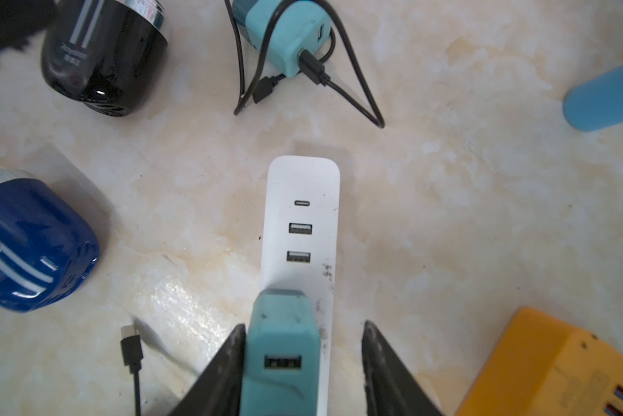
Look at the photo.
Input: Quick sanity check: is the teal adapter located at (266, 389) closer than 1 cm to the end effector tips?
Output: No.
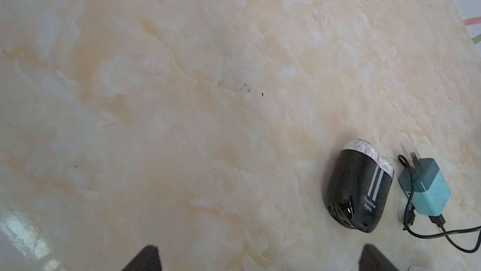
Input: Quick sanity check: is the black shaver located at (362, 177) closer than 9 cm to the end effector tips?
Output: No.
